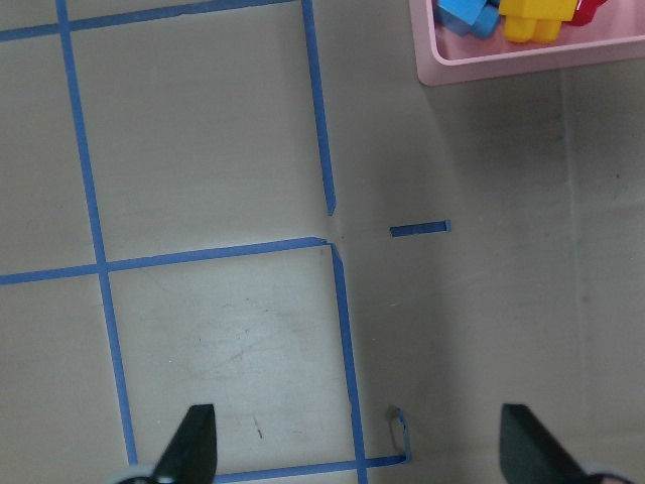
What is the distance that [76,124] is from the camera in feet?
1.538

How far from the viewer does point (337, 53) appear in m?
0.459

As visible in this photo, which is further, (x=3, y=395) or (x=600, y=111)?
(x=3, y=395)

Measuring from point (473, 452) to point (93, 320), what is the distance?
0.420 meters

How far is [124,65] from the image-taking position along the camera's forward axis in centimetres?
46.3

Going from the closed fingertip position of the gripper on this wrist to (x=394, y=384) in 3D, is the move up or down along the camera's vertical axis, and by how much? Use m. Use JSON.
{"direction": "down", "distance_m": 0.089}

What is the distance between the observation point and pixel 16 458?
0.500m

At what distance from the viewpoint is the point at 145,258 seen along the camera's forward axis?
1.572 ft

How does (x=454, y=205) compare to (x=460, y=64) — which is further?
(x=454, y=205)

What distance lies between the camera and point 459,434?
489mm

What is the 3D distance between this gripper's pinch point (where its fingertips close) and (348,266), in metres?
0.318

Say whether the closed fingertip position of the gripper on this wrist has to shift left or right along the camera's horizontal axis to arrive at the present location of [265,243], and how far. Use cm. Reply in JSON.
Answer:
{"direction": "left", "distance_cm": 7.3}

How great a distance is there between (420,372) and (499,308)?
0.104m

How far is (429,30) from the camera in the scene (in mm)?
361

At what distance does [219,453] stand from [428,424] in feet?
0.733

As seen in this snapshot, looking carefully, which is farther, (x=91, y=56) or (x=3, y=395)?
(x=3, y=395)

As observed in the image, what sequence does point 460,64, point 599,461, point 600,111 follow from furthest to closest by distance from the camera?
point 599,461 > point 600,111 > point 460,64

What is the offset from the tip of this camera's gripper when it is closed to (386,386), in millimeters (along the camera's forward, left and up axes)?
(326, -51, -91)

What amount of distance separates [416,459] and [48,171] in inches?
18.97

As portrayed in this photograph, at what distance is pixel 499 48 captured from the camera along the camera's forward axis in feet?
1.491

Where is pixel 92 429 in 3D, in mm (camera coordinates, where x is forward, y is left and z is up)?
(496, 247, -197)

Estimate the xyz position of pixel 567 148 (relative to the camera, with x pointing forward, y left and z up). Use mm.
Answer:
(463, -241, 94)

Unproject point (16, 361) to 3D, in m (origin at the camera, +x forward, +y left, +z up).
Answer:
(0.491, 0.325, -0.124)

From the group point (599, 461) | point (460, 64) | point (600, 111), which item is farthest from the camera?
point (599, 461)

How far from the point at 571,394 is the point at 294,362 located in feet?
0.949

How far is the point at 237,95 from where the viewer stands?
1.522 feet

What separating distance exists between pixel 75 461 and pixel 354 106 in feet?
1.558
